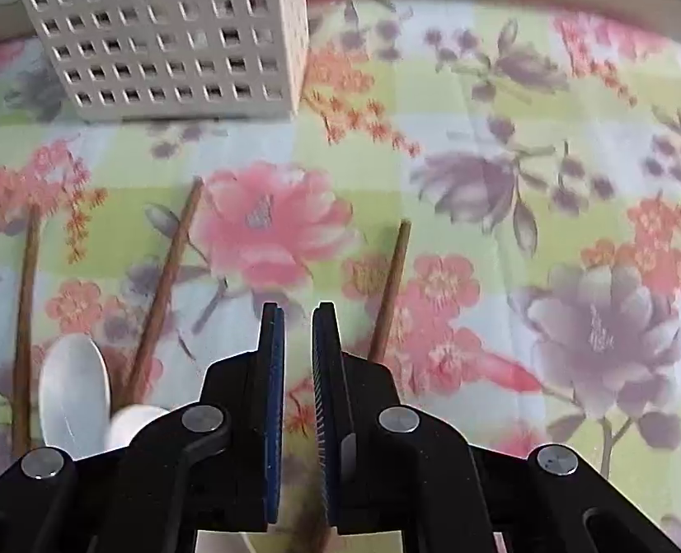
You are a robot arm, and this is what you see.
The spot at pixel [602, 467] lies at roughly 17.2 cm from the camera.
The 3D distance between the spot at pixel [642, 185] and the spot at pixel [293, 261] comes to 19.4 cm.
The scene depth at the spot at pixel [109, 30] is 22.1 cm.
